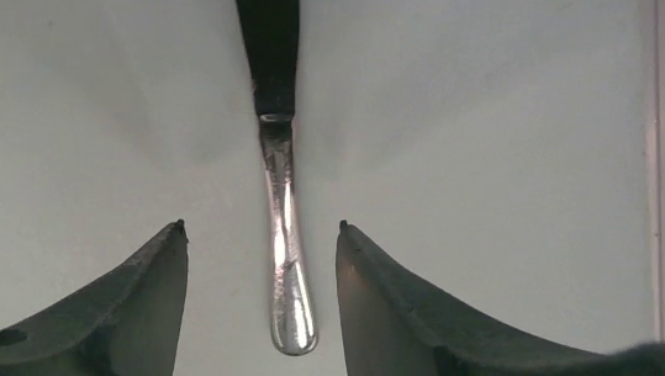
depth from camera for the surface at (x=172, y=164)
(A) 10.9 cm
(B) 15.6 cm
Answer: (B) 15.6 cm
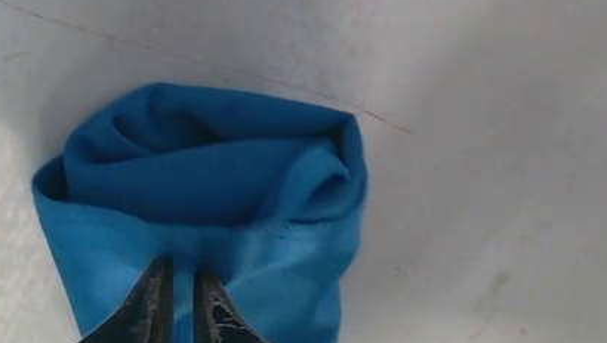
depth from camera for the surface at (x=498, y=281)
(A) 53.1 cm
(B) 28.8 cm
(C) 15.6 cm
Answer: (B) 28.8 cm
